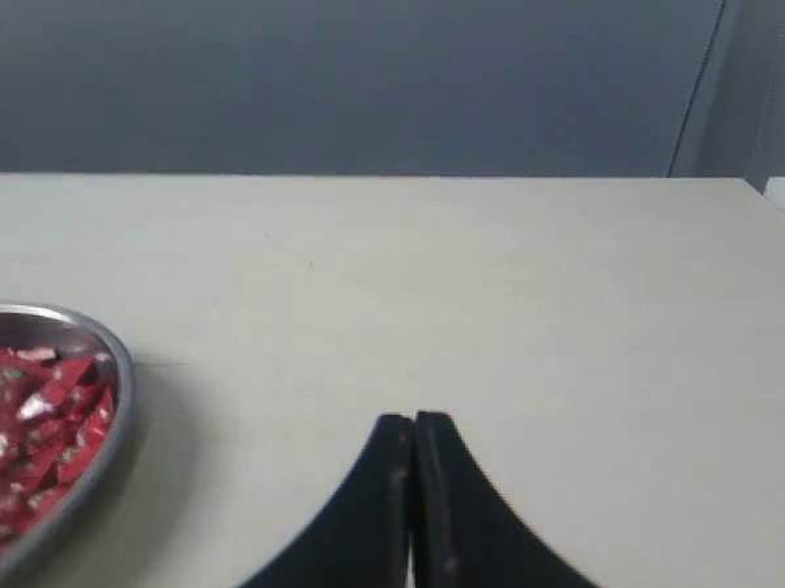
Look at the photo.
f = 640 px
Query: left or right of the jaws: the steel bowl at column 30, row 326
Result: Left.
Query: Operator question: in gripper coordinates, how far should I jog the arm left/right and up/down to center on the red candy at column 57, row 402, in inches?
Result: 7.8 in to the left, 4.6 in down.
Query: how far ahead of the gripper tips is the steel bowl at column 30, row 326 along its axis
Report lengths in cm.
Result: Approximately 28.0 cm.
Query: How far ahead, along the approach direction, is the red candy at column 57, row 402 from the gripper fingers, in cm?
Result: Approximately 22.1 cm.
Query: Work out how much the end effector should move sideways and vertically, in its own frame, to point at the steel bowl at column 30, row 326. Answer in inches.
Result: 9.5 in to the left, 3.8 in down.
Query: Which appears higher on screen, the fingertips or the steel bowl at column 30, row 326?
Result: The steel bowl at column 30, row 326.
